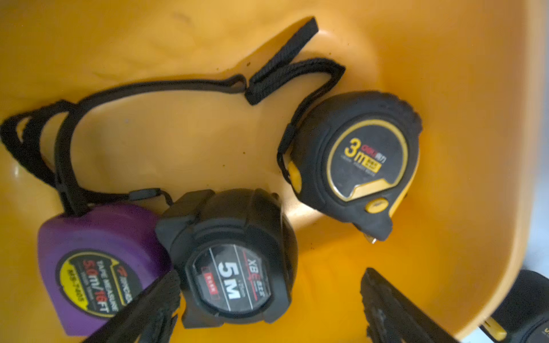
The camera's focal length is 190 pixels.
**Are my finger tips less than 1.9in off from the black tape measure seen at (x=355, y=151)? Return a boolean.**
False

